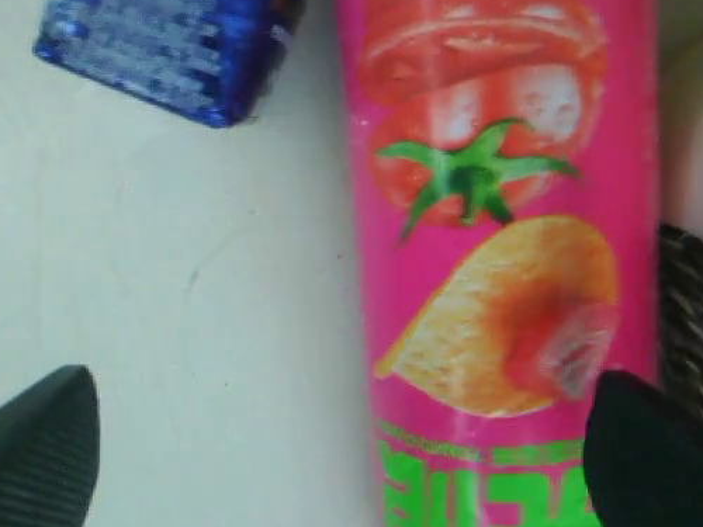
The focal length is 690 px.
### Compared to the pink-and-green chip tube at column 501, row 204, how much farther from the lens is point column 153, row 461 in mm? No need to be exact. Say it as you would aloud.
seventy-four millimetres

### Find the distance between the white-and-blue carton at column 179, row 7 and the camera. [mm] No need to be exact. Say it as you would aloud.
one hundred thirty-six millimetres

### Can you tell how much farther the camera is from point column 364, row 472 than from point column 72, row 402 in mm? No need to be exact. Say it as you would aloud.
one hundred three millimetres

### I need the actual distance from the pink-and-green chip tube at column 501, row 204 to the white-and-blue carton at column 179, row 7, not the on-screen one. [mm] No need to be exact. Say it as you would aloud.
seventy-four millimetres

